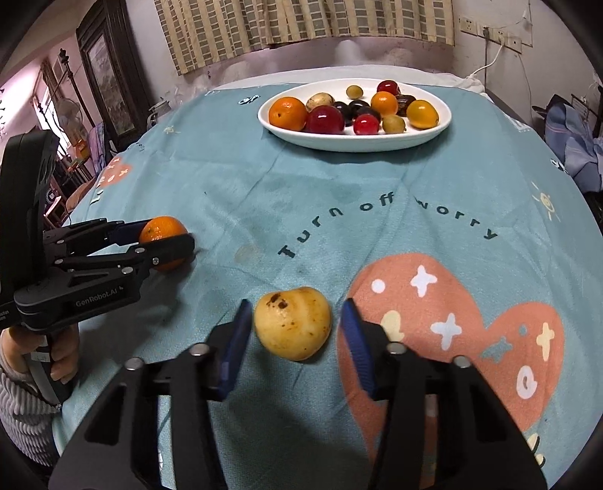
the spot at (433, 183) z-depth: 175 millimeters
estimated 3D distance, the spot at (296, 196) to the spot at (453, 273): 138 millimeters
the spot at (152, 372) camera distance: 63 millimeters
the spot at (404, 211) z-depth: 156 millimeters
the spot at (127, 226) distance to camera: 161 millimeters
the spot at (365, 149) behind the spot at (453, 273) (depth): 79 millimeters
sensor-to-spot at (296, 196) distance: 198 millimeters
